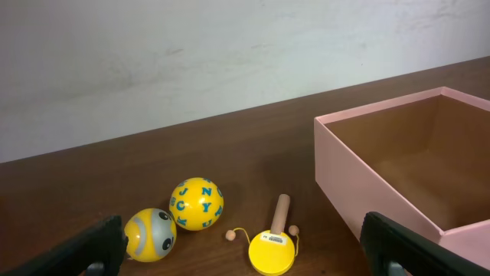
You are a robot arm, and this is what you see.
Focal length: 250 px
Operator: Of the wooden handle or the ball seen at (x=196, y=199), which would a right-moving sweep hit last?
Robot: The wooden handle.
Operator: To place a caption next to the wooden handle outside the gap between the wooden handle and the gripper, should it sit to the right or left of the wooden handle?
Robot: Right.
